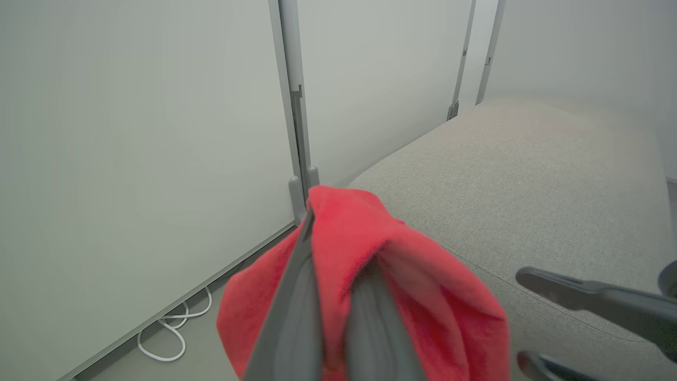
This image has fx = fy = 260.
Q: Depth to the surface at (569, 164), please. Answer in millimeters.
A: 534 millimeters
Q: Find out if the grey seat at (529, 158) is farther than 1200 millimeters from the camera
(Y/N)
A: N
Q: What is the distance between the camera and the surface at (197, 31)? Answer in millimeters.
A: 478 millimeters
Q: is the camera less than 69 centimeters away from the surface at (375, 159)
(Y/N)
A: N
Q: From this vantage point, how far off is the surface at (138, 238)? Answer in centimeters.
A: 52.3 centimeters
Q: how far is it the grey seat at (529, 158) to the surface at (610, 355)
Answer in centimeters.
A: 39.2 centimeters
